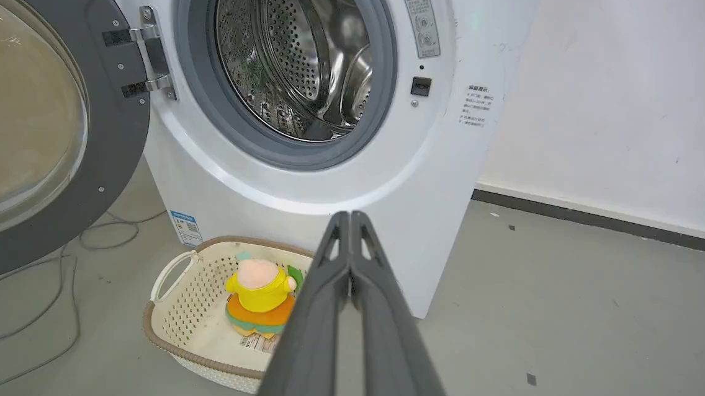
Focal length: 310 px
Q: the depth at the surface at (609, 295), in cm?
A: 71.3 cm.
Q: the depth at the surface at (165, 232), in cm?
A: 80.8 cm.
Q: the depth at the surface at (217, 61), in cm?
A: 49.9 cm.
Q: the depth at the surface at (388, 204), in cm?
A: 47.1 cm.
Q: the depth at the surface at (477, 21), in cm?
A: 31.0 cm.
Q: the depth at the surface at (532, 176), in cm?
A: 87.9 cm.
